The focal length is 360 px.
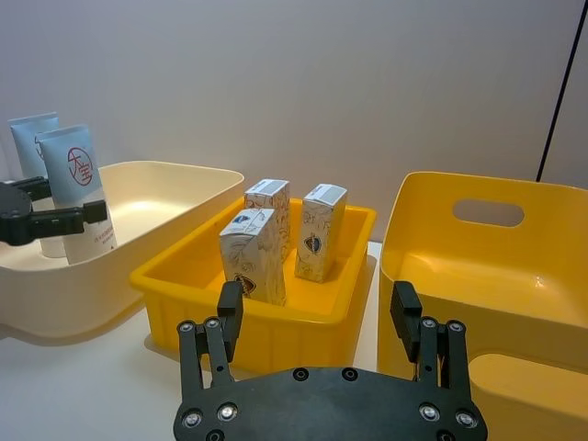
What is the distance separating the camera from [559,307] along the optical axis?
0.383 metres

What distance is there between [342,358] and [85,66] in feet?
2.084

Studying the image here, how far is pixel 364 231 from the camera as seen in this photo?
390 mm

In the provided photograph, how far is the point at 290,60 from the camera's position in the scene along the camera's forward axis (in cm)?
48.7

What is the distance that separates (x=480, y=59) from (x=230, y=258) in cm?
36.1

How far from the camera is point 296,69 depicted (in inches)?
19.24

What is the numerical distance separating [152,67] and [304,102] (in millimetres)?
260

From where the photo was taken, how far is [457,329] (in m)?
0.144

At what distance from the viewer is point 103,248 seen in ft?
1.252

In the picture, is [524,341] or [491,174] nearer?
[524,341]

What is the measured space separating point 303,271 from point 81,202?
0.798 ft

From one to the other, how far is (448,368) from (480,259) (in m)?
0.370

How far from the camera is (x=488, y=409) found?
0.208 m

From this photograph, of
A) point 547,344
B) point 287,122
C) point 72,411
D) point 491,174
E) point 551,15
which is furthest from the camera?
point 287,122

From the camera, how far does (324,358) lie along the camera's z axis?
0.262 meters

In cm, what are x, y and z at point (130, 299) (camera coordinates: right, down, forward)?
(-16.4, 7.8, 35.8)

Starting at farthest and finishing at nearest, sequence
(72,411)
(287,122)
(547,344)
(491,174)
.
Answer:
(287,122) → (491,174) → (72,411) → (547,344)

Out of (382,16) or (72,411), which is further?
(382,16)

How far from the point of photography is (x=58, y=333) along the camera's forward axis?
0.316 metres

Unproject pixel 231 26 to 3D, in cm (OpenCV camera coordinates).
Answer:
(-8.8, -27.0, 49.8)

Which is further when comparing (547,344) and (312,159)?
(312,159)

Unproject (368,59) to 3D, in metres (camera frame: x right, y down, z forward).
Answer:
(0.092, -0.203, 0.452)

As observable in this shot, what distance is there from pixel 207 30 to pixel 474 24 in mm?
350
